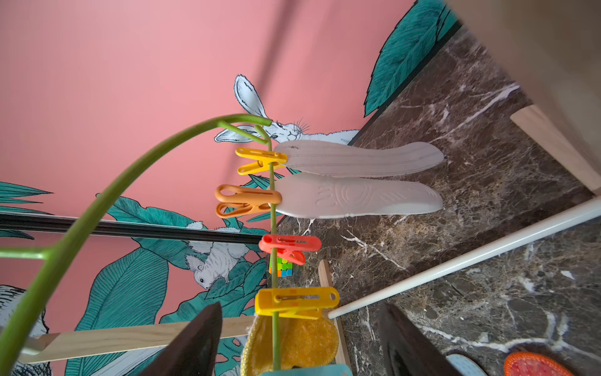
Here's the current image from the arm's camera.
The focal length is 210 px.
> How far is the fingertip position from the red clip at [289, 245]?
approximately 6.7 cm
